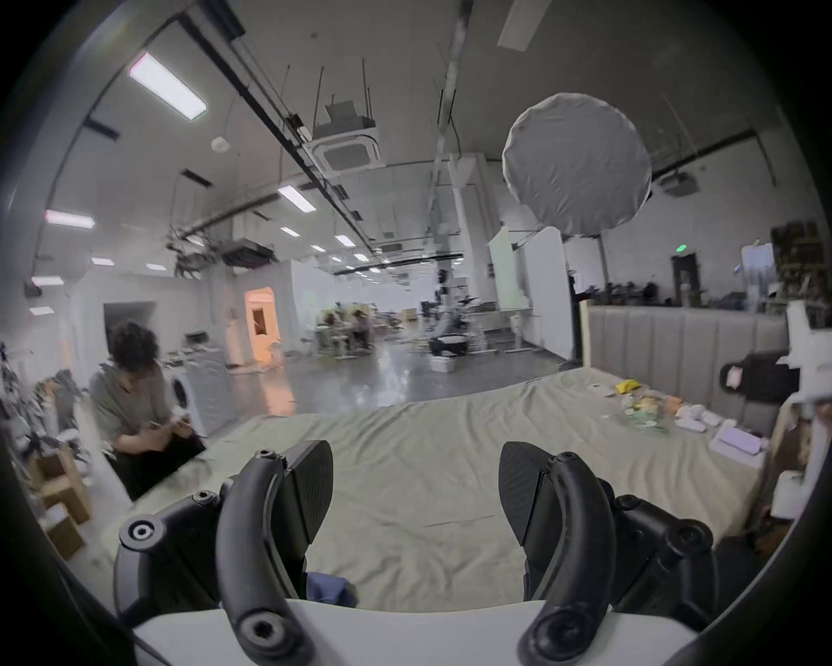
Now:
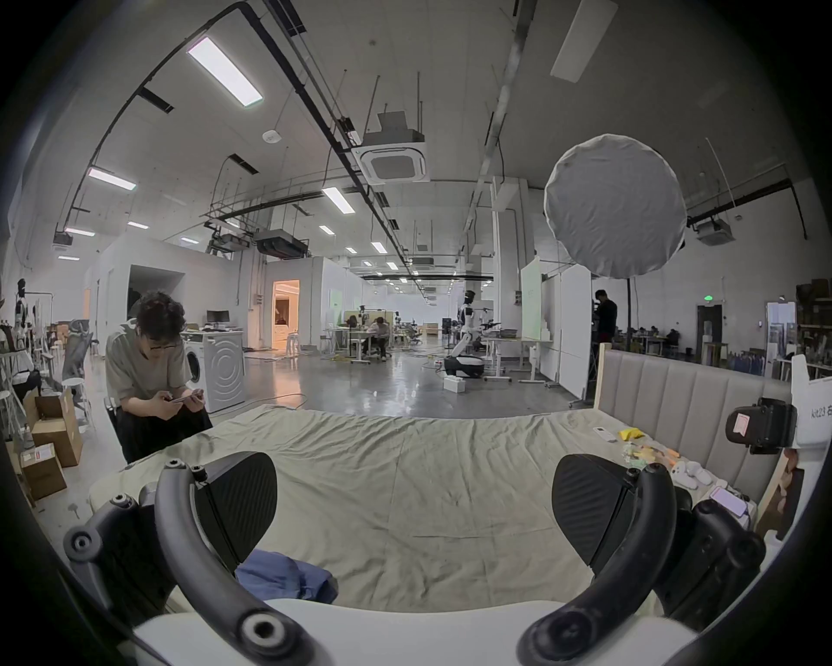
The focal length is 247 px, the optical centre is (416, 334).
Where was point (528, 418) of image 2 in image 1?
[521, 385]
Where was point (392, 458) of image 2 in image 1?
[391, 448]
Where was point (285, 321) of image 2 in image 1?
[264, 331]
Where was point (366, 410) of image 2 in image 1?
[360, 405]
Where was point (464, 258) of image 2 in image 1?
[432, 239]
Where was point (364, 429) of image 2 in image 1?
[358, 424]
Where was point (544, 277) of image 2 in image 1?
[514, 247]
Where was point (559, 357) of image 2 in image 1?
[541, 322]
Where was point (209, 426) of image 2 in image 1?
[202, 448]
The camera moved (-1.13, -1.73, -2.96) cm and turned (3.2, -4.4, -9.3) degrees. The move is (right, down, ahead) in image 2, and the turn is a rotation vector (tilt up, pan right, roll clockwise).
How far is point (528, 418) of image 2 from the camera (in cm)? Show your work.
Same point in image 1: (521, 385)
Lens distortion: too large to triangulate
Estimated depth ≈ 114.3 cm
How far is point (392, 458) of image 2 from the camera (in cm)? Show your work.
Same point in image 1: (391, 448)
Lens distortion: too large to triangulate
Estimated depth ≈ 80.3 cm
